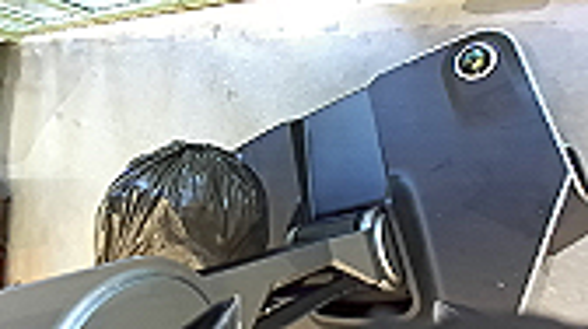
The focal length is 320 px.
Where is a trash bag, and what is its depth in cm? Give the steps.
Position in the image: (183, 211)
Opposite edges: (108, 199), (265, 210)
Size in the image = √((265 − 108)² + (210 − 199)²) = 157 px
True size ≈ 20.4 cm
Distance = focal length × true size ÷ size in the image = 320 × 20.4 ÷ 157 = 41.6 cm
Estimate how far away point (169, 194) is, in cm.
40.3
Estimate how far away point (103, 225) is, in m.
0.40
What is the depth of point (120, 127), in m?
1.75
